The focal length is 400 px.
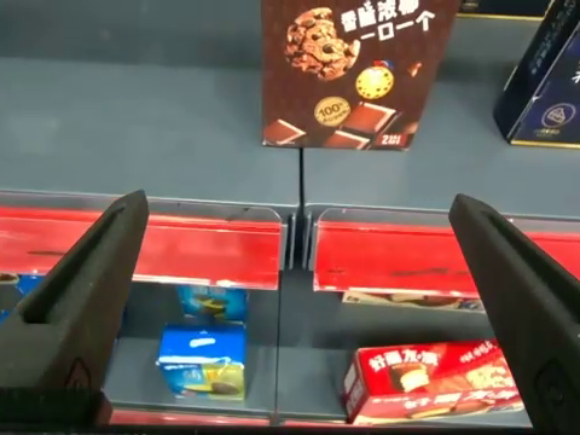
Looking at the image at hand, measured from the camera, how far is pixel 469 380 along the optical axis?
0.381 meters

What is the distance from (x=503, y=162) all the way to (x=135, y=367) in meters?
0.457

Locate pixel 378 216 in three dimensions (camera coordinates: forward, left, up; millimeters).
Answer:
(190, -42, 0)

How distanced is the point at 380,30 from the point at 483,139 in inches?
3.68

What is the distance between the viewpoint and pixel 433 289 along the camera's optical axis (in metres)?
0.201

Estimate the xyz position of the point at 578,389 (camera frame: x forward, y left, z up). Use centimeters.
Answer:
(7.3, -5.2, -3.1)

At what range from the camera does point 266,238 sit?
19.3 centimetres

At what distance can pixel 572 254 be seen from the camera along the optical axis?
195mm

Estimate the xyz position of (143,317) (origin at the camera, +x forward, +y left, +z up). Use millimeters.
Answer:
(520, 196, -133)

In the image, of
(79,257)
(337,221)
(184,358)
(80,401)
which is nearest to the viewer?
(80,401)

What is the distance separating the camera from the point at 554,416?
0.079 metres

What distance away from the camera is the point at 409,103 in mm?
195

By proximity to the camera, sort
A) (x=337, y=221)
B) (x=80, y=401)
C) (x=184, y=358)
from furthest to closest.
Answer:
(x=184, y=358) > (x=337, y=221) > (x=80, y=401)

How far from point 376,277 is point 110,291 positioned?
0.138 metres

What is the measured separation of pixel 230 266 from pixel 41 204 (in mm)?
105

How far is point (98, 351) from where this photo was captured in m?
0.085

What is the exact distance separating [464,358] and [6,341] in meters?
0.408

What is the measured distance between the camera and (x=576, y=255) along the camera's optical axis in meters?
0.195

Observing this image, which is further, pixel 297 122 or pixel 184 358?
pixel 184 358

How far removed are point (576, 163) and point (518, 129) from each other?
3.5 cm

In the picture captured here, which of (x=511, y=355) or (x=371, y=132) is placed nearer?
(x=511, y=355)

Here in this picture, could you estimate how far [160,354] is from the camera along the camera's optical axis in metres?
0.397

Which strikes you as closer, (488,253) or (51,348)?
(51,348)
